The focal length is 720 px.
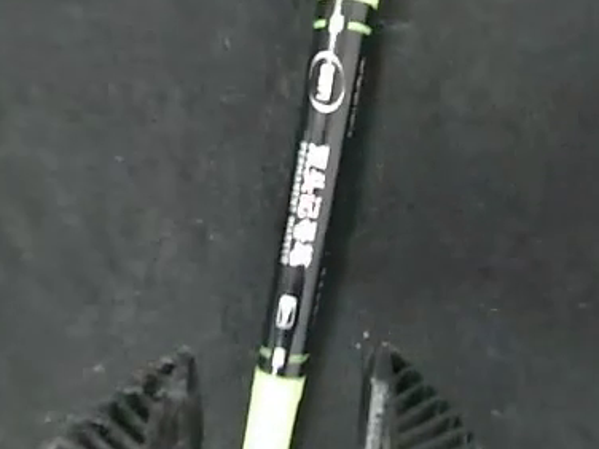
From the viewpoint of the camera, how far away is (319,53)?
145mm

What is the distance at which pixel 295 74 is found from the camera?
0.505 ft

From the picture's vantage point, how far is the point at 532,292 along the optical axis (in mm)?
160

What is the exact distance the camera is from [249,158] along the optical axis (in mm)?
156

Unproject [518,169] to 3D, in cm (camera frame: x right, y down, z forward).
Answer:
(4.6, -1.1, 15.6)

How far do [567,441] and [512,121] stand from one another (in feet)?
0.239

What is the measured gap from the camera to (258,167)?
0.156m

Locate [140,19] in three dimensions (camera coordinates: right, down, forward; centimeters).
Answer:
(-3.3, -4.2, 15.2)

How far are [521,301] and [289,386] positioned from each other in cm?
5.4

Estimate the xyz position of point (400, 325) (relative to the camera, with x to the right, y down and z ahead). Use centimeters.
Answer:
(2.2, 2.2, 16.1)

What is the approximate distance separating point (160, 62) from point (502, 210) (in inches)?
3.11

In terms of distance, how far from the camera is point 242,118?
0.155 m

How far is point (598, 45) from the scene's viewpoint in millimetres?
154

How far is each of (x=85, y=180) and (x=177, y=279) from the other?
30 mm

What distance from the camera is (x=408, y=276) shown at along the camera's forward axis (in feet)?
0.522

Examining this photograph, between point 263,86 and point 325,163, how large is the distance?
0.87 inches

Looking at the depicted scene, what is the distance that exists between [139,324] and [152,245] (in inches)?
0.71

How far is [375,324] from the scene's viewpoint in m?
0.160
